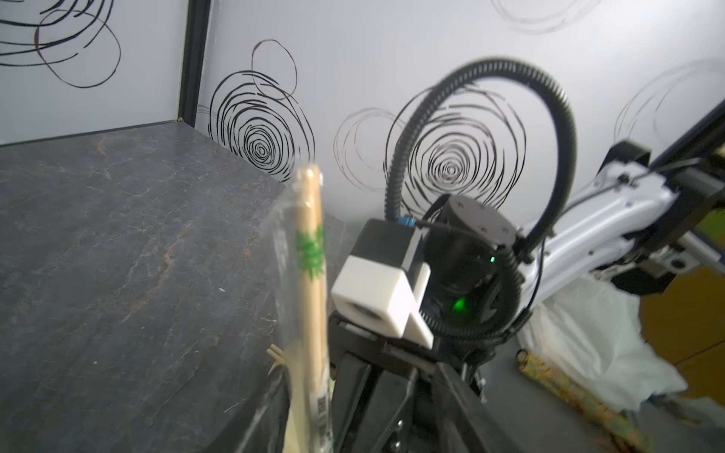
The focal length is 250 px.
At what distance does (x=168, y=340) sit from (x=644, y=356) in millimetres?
900

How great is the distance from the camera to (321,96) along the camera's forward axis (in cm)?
59.9

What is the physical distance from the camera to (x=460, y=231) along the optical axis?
0.181m

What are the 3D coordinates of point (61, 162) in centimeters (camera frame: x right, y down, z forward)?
(-47.4, -9.9, 40.2)

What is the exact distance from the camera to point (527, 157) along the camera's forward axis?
1.845 ft

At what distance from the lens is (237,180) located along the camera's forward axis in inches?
22.93

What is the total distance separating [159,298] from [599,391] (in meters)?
0.854

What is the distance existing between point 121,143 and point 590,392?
109.7 centimetres

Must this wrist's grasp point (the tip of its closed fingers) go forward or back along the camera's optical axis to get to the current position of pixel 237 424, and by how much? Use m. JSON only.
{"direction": "back", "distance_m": 0.031}

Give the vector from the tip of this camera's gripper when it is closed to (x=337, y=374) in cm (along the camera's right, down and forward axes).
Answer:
(-1.4, 3.4, 6.2)

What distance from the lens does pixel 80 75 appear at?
44.7 centimetres

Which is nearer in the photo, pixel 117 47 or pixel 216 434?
pixel 216 434

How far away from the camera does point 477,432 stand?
0.061 meters

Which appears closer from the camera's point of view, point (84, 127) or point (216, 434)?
point (216, 434)

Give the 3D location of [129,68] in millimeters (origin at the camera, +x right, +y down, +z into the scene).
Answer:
(-465, -305, 510)

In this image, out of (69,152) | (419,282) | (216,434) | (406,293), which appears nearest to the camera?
(406,293)

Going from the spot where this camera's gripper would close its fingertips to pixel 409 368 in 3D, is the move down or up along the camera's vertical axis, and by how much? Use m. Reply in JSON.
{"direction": "down", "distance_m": 0.028}

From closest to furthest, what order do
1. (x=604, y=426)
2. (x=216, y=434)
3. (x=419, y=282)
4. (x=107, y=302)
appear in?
(x=419, y=282)
(x=216, y=434)
(x=107, y=302)
(x=604, y=426)

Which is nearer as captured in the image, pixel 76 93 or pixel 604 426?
pixel 76 93

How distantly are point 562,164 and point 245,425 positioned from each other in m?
0.204

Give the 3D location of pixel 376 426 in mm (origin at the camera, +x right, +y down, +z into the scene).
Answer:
(9, 98, 135)

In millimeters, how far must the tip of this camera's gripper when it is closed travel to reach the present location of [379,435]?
63

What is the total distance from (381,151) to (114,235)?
1.691 feet

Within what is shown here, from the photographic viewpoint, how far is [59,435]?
0.710 ft

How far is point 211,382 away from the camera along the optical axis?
293 mm

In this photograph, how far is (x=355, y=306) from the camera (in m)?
0.114

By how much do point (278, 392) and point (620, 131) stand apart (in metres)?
0.732
